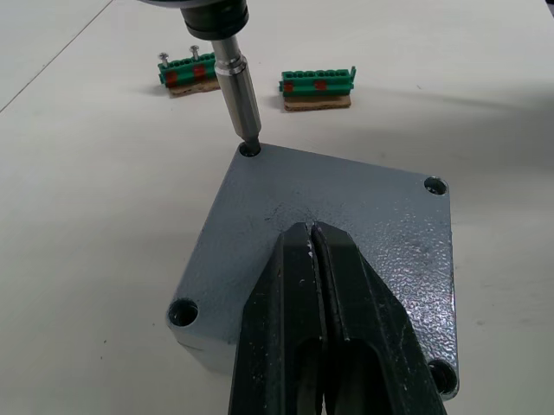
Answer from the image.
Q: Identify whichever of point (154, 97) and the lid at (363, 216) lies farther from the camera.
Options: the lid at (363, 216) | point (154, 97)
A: point (154, 97)
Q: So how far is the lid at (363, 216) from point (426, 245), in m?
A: 0.021 m
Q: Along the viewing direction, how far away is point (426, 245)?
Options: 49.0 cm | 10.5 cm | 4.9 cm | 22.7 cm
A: 10.5 cm
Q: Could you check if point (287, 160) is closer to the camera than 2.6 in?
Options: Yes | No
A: No
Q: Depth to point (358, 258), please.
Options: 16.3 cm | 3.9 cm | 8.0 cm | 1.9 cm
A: 8.0 cm
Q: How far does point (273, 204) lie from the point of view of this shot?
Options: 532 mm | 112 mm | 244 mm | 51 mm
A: 112 mm
